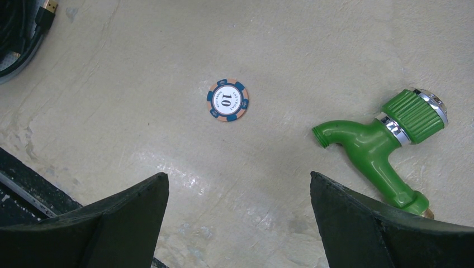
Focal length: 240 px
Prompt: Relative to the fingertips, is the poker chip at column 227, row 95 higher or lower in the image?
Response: In the image, the poker chip at column 227, row 95 appears higher than the fingertips.

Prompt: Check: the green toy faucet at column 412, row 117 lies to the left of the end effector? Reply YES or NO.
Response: NO

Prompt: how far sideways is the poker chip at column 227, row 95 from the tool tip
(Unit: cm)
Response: Estimate: 1.1 cm left.

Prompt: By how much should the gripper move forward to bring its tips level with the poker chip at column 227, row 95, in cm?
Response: Around 10.2 cm to go.

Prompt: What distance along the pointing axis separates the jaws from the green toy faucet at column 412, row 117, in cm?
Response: Still 4.1 cm.

